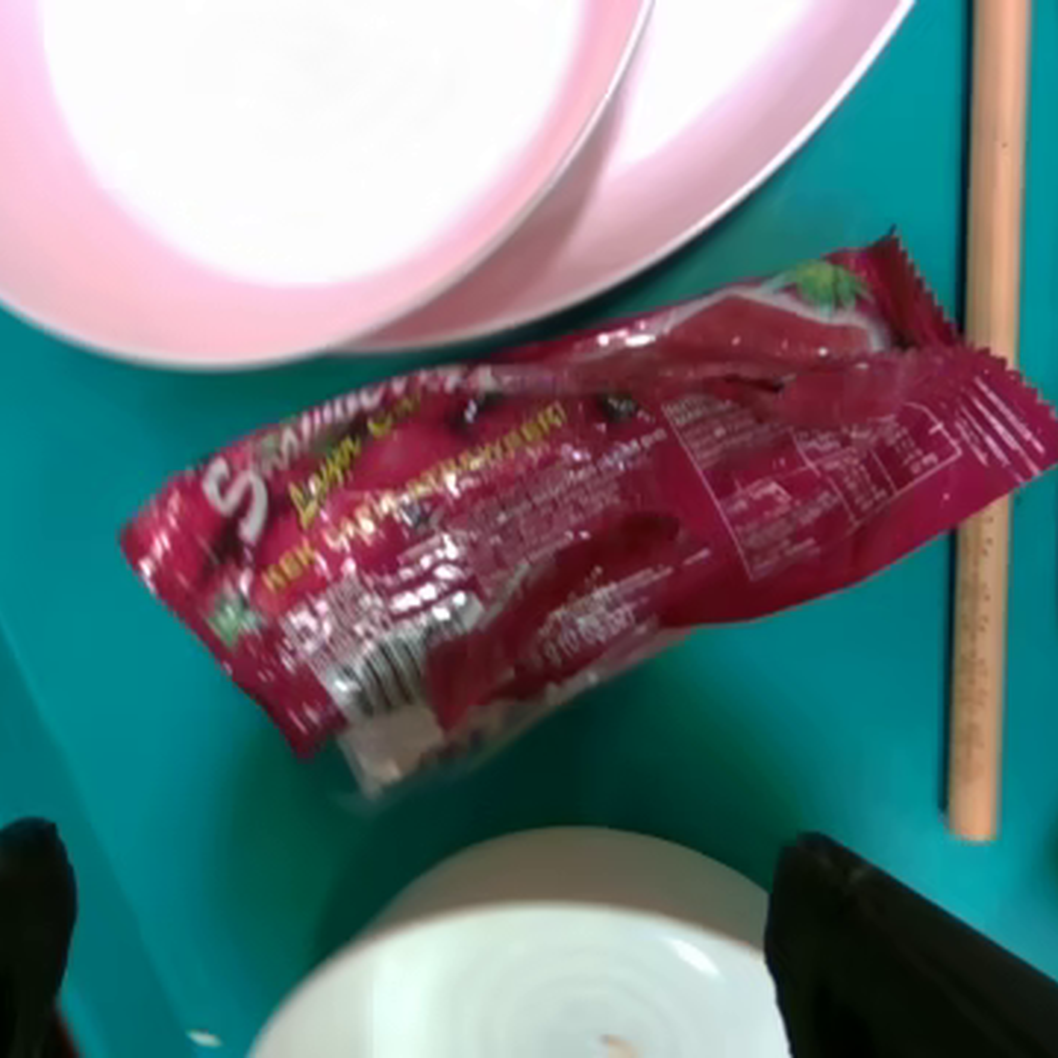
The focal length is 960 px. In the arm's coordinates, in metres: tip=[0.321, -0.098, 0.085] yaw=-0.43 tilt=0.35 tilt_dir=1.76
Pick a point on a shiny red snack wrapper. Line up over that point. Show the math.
Shiny red snack wrapper: at (451, 545)
Going straight down, the gripper lands at: (505, 659)
Offset right in the image ≈ -0.009 m
Offset up in the image ≈ 0.020 m
Image right, in the arm's axes = (cos(yaw), sin(yaw)) = (cos(-0.43), sin(-0.43)) = (0.909, -0.417)
Image up, in the arm's axes = (-sin(yaw), cos(yaw)) = (0.417, 0.909)
Move = offset right × image right + offset up × image up = -0.009 × (0.909, -0.417) + 0.020 × (0.417, 0.909) = (0.000, 0.022) m
Target = tip + move = (0.321, -0.098) + (0.000, 0.022) = (0.321, -0.076) m
Length of the move = √(0.000² + 0.022²) = 0.022 m
Lined up to begin with (within 0.02 m)? 0.022 ≥ 0.02, so no
